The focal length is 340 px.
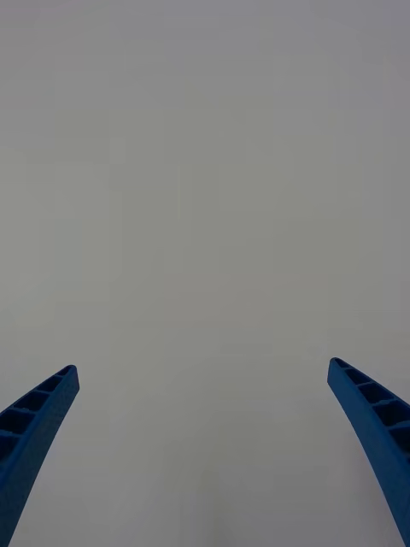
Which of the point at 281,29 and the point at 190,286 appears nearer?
the point at 190,286

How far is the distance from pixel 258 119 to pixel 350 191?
130 millimetres

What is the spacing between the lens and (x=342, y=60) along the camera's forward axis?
366mm

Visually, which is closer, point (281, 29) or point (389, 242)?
point (389, 242)

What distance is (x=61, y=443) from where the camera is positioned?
1.099 ft

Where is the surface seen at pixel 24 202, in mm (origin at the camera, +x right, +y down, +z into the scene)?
(-214, -86, 397)

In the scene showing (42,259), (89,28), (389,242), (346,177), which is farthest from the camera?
(89,28)

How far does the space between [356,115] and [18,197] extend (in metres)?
0.391

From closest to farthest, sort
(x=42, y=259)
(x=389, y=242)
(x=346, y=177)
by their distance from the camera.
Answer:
(x=389, y=242) → (x=346, y=177) → (x=42, y=259)

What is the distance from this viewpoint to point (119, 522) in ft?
0.977

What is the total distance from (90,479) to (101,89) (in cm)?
44.0

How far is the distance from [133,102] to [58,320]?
0.272 m

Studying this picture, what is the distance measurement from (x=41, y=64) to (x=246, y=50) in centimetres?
26.7

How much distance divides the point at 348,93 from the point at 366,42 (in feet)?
0.232

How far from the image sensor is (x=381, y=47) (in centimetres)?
36.1

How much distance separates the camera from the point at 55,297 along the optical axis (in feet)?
1.205

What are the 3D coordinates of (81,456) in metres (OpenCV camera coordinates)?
(-0.119, 0.177, 0.322)

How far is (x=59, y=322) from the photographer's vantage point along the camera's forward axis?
0.359m

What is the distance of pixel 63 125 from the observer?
0.412 metres

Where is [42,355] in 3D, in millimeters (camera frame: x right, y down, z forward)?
(-173, 88, 357)

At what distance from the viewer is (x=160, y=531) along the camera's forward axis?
0.285 m

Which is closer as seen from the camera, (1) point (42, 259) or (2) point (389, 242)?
(2) point (389, 242)

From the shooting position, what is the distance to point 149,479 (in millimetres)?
296
